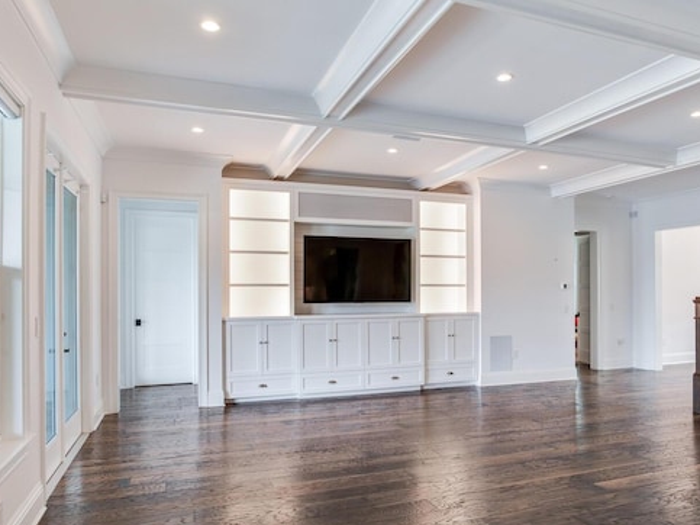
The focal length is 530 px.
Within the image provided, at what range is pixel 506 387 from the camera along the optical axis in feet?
21.8

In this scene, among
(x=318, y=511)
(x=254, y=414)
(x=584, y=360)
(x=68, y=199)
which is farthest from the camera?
(x=584, y=360)

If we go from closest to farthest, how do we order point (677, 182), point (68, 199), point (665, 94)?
point (665, 94)
point (68, 199)
point (677, 182)

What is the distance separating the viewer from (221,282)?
585 centimetres

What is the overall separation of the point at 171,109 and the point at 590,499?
3.94m

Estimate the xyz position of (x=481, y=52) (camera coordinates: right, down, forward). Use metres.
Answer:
(0.82, -1.29, 3.28)

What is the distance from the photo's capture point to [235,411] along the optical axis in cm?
557

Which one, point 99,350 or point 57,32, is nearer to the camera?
point 57,32

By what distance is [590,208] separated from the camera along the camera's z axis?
821 centimetres

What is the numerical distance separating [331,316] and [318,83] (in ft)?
9.88

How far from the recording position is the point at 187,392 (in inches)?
258

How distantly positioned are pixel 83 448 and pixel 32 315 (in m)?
1.84

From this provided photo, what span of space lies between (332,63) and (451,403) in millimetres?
3843

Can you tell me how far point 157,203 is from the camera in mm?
6478

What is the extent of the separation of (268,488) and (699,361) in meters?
4.67

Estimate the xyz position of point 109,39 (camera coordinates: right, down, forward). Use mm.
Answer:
(-1419, -1313, 3314)

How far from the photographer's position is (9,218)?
9.13ft

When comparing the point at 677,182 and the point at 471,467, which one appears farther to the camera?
the point at 677,182

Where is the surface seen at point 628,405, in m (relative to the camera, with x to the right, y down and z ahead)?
(3.03, 1.56, 5.50)

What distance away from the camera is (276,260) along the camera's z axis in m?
6.40

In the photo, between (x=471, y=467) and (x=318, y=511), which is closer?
(x=318, y=511)

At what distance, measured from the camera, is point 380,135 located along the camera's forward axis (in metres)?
4.99

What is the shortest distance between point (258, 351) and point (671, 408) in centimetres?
452
